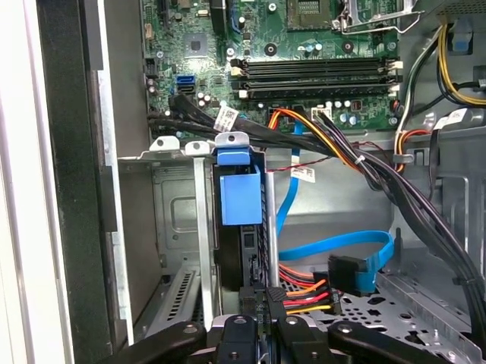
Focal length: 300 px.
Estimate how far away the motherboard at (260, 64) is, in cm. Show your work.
Actual span ≈ 23.4 cm
Opposite edges: (145, 64), (399, 64)
Span in the image = 399 − 145 = 254 px
Depth = focal length × actual span ÷ span in the image = 300 × 23.4 ÷ 254 = 27.6 cm
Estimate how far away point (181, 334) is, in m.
0.103
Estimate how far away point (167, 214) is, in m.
0.307
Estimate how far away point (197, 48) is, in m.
0.284
